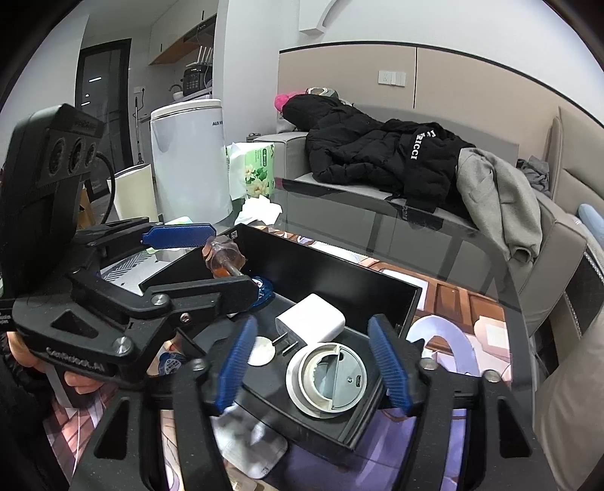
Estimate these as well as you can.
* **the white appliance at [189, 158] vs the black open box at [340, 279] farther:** white appliance
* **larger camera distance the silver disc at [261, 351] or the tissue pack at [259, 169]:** tissue pack
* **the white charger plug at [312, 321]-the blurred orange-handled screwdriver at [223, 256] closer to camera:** blurred orange-handled screwdriver
